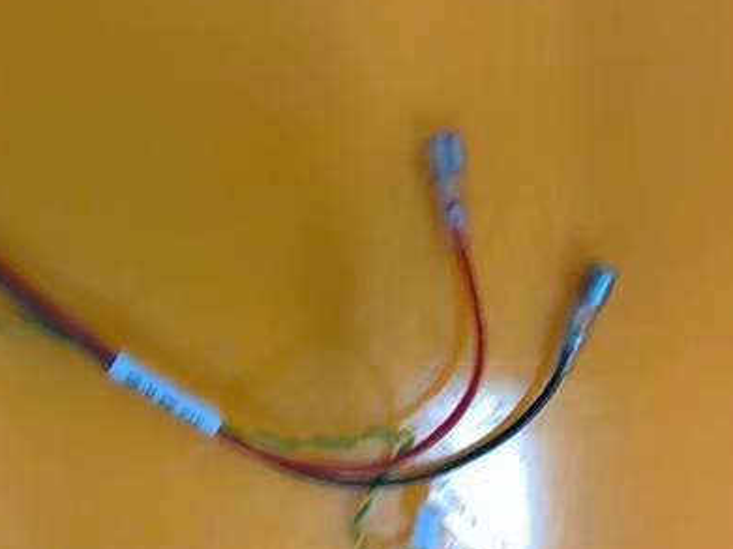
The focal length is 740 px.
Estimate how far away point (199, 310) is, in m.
0.143
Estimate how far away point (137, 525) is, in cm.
15.3
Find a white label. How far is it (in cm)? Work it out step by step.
Location: (150, 386)
Edge pixels: (112, 363), (220, 427)
Size in pixels = √((220 - 112)² + (427 - 363)²) = 126 px
True size ≈ 2.5 cm
Distance from the camera = focal length · true size / size in pixels = 740 · 2.5 / 126 = 14.7 cm
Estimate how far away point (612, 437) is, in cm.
15.3
